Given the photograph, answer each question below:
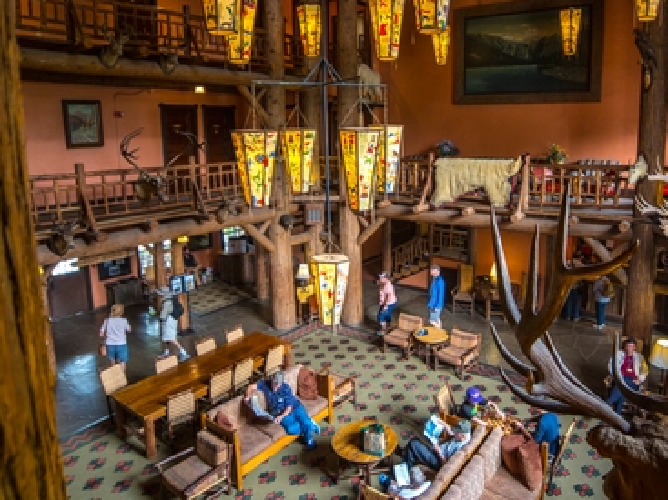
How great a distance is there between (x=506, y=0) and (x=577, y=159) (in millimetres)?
4046

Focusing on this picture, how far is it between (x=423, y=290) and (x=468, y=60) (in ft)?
21.1

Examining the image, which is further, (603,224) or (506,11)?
(506,11)

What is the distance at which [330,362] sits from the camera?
10.6 m

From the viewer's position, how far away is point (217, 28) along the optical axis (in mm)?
5373

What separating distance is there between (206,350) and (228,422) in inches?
95.6

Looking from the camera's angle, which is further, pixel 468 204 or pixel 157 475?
pixel 468 204

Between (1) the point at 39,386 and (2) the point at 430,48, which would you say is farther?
(2) the point at 430,48

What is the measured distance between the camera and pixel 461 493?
19.3 ft

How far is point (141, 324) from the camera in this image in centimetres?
1323

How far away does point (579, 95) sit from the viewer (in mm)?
10537

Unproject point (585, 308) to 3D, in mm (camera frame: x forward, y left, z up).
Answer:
(12322, -6221, -1426)

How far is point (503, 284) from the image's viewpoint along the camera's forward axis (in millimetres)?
2809

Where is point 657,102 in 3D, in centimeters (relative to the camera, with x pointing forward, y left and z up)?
(757, -522, 237)

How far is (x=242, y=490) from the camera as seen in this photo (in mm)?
7319

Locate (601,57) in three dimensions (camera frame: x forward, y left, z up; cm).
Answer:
(1005, -569, 410)

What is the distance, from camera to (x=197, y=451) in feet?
24.4

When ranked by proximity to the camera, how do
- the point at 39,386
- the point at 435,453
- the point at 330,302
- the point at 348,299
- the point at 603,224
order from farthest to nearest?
the point at 348,299
the point at 603,224
the point at 435,453
the point at 330,302
the point at 39,386

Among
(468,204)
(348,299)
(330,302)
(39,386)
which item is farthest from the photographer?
(348,299)

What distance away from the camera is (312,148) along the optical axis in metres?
6.34

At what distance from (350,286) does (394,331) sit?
5.29 ft

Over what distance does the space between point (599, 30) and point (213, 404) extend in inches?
403

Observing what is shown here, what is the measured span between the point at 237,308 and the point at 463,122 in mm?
7386
